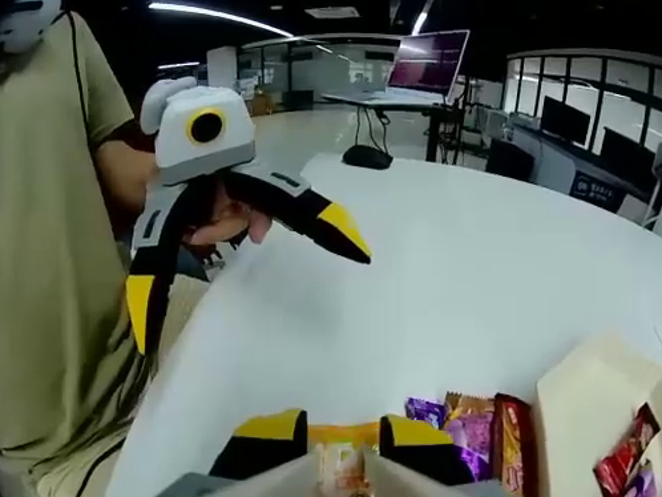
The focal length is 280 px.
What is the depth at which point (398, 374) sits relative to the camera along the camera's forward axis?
17.7 centimetres

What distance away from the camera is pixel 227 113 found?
6.87 inches

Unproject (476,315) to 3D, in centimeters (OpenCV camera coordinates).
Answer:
(12.8, 5.6, 21.8)

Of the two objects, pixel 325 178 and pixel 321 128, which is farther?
pixel 321 128

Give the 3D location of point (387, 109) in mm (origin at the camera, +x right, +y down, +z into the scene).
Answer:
(135, -347, 624)

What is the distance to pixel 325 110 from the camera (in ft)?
16.771

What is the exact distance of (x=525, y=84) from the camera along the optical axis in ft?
11.844

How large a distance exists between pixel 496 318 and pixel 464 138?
4.367 m

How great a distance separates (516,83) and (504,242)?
5.697 metres

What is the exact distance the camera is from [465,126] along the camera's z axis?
3862 millimetres

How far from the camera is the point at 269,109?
17.199 ft

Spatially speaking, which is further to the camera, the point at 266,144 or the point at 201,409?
the point at 266,144

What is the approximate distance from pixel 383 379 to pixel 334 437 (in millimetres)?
68

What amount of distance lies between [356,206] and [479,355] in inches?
10.18

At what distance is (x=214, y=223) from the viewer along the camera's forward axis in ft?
0.742

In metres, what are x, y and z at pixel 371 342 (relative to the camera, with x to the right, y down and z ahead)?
(0.030, 0.070, 0.200)

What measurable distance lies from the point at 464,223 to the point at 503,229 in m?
0.062

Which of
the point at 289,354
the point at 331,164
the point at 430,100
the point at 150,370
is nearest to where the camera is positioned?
the point at 289,354

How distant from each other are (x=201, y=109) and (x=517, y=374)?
0.302m

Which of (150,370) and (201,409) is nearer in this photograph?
(201,409)

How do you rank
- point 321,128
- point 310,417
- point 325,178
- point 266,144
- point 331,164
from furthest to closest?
point 321,128 → point 266,144 → point 331,164 → point 325,178 → point 310,417

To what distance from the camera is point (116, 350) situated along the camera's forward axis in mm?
235

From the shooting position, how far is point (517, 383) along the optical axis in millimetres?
158
